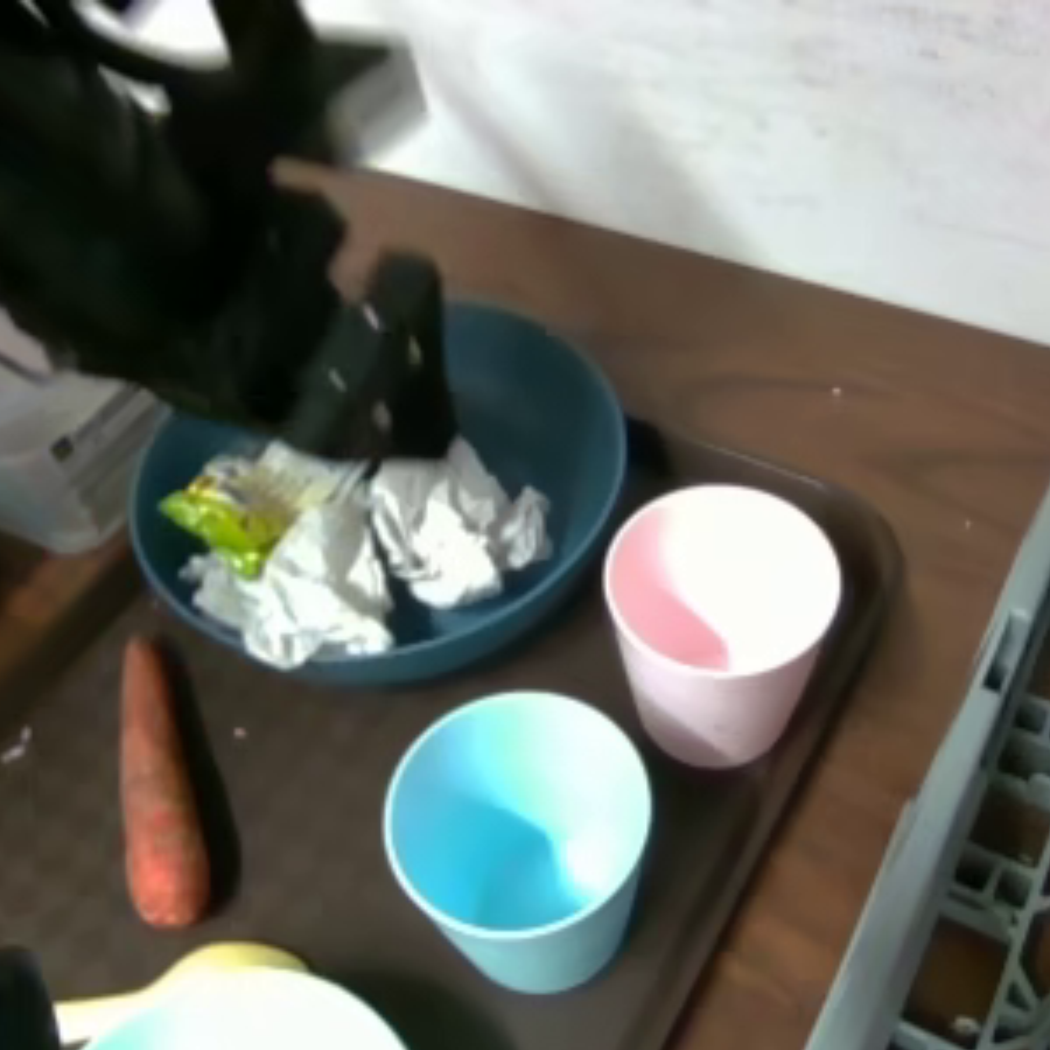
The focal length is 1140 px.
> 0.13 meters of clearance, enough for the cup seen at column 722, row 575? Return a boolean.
true
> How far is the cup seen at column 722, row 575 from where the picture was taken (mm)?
399
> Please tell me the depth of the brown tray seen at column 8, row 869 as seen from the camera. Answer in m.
0.415
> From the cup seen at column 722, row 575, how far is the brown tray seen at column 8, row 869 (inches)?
11.1
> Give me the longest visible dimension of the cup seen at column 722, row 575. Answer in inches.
3.8
